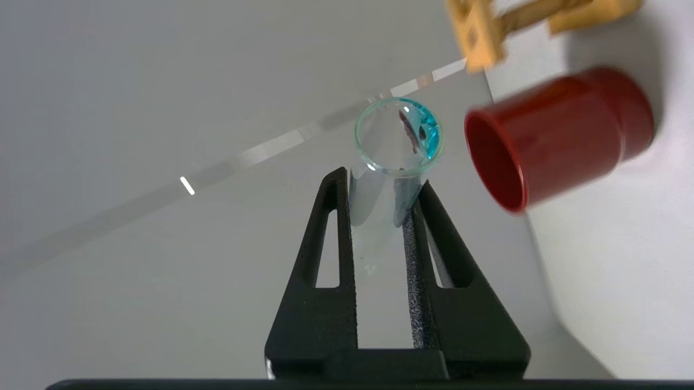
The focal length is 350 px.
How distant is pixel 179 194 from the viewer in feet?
1.406

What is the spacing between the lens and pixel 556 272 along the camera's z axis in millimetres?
449

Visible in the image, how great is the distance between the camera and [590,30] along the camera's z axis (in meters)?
0.234

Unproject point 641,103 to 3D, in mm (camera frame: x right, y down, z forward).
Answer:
(183, -55, 213)

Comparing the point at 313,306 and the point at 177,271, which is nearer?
the point at 313,306

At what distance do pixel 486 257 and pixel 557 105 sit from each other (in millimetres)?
305

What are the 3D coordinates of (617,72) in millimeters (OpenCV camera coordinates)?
(176, -77, 222)

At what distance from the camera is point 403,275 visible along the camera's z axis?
48.1cm

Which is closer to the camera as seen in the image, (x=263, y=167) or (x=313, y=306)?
(x=313, y=306)

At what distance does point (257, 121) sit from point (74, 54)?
0.670ft

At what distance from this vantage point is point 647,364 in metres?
0.338

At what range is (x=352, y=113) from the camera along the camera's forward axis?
1.367 feet

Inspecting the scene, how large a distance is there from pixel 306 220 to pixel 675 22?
37.0 centimetres

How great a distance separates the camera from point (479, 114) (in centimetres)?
24.1

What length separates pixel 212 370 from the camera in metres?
0.502

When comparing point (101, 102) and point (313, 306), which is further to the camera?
point (101, 102)

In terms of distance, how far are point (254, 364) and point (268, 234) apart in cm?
20.6
